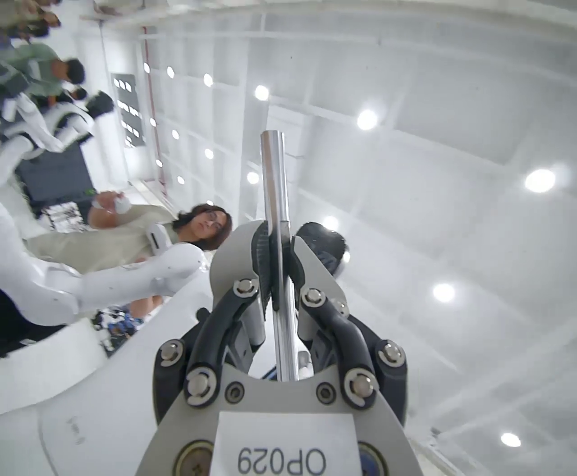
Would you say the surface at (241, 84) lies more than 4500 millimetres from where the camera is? No.
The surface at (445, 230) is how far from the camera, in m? 2.172 metres.
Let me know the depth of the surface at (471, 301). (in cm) 216.3 centimetres.
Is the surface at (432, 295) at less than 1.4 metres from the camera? No.
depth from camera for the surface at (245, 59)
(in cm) 324.2 centimetres.
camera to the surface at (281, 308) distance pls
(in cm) 12.5 centimetres.
